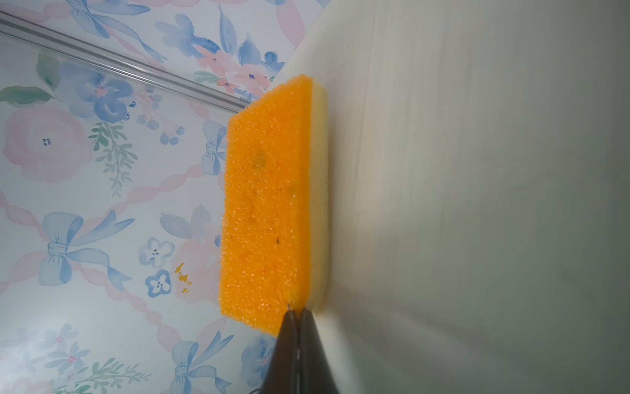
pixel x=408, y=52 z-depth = 8 centimetres.
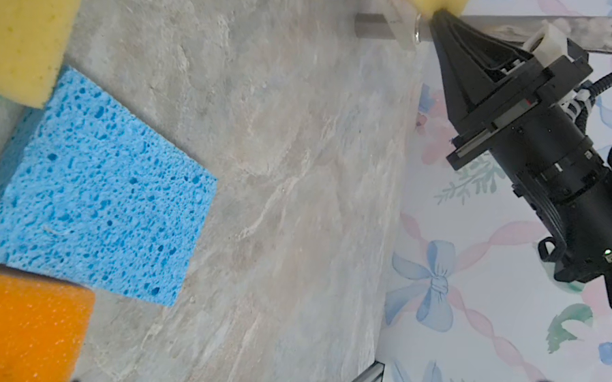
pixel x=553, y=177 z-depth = 31 centimetres.
